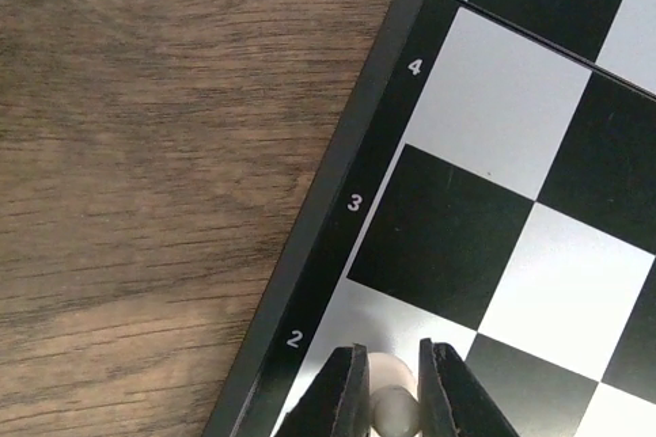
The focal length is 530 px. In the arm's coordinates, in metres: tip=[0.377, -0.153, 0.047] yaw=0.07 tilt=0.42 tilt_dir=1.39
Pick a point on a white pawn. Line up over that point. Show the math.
White pawn: pixel (393, 382)
Where the gripper would land: (394, 375)
Offset right in the image: about 0.001 m
Offset up in the image: about -0.003 m
Image right, in the arm's axes = (cos(yaw), sin(yaw)) = (cos(0.07), sin(0.07)) = (0.998, 0.070)
Image up, in the arm's axes = (-sin(yaw), cos(yaw)) = (-0.070, 0.998)
Move = offset right * image right + offset up * image up = 0.001 * (0.998, 0.070) + (-0.003) * (-0.070, 0.998) = (0.001, -0.003) m
Target = tip + move = (0.377, -0.153) + (0.001, -0.003) = (0.378, -0.156) m
Distance to move = sqrt(0.001^2 + (-0.003)^2) = 0.003 m
Lined up before moving (within 0.02 m)? 0.003 < 0.02, so yes
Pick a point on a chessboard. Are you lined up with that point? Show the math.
Chessboard: pixel (565, 187)
Where the gripper would land: (394, 375)
Offset right in the image: about 0.040 m
Offset up in the image: about 0.032 m
Image right, in the arm's axes = (cos(yaw), sin(yaw)) = (cos(0.07), sin(0.07)) = (0.998, 0.070)
Image up, in the arm's axes = (-sin(yaw), cos(yaw)) = (-0.070, 0.998)
Move = offset right * image right + offset up * image up = 0.040 * (0.998, 0.070) + 0.032 * (-0.070, 0.998) = (0.038, 0.035) m
Target = tip + move = (0.377, -0.153) + (0.038, 0.035) = (0.415, -0.118) m
Distance to move = sqrt(0.038^2 + 0.035^2) = 0.052 m
Lined up (within 0.02 m)? 0.052 >= 0.02, so no
